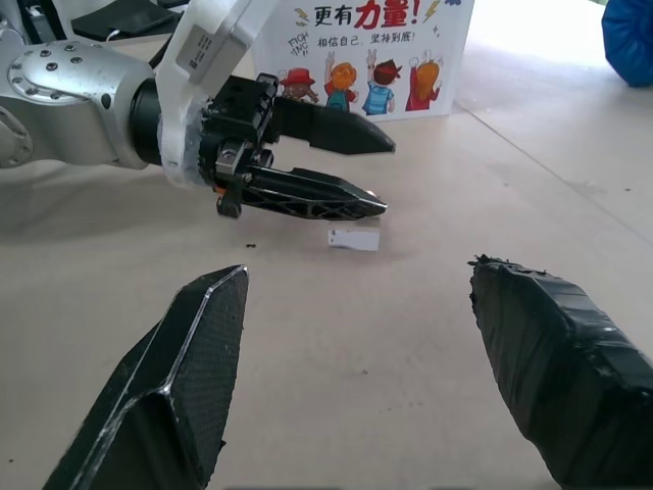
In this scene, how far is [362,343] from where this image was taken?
0.617ft

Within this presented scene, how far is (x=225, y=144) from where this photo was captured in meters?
0.20

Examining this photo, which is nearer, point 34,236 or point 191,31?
point 191,31

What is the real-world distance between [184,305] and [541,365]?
6.5 cm

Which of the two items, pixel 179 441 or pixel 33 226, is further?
pixel 33 226

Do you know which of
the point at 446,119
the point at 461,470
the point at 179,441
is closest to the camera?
the point at 179,441

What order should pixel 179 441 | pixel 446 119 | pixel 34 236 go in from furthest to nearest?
pixel 446 119 > pixel 34 236 > pixel 179 441

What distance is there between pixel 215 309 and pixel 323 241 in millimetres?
156

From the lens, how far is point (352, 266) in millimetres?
220

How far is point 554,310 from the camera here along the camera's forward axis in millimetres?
70

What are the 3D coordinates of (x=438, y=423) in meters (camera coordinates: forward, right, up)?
(0.161, 0.047, -0.071)

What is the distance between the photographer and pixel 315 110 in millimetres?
245

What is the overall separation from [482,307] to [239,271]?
0.06 metres

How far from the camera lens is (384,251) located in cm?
22.9

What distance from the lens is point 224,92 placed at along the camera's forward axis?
21.6cm

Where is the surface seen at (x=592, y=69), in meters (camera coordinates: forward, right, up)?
(0.435, 0.297, 0.192)

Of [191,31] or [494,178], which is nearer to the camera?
[191,31]

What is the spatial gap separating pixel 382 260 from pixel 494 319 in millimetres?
134

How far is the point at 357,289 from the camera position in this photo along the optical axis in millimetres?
210

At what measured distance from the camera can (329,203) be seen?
220mm

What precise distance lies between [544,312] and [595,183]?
27.2 centimetres

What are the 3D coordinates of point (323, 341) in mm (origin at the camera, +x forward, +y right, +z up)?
(187, 1, -45)
